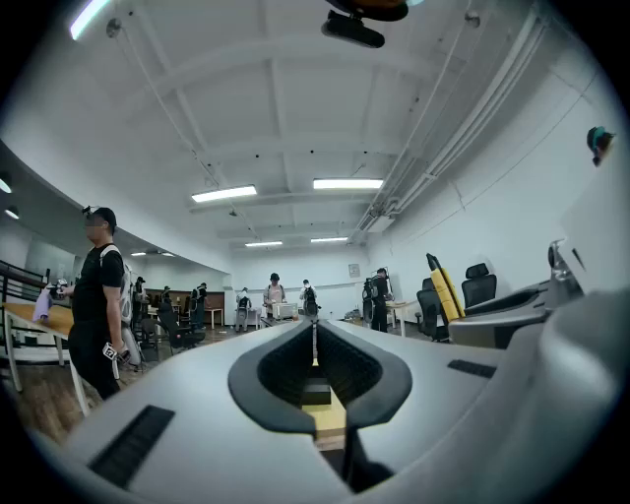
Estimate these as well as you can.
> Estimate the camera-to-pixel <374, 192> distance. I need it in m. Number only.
3.30
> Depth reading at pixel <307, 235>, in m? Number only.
4.94
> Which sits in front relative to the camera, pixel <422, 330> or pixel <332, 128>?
pixel <422, 330>
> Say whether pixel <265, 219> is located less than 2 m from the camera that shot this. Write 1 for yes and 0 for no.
0
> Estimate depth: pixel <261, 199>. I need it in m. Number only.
3.33
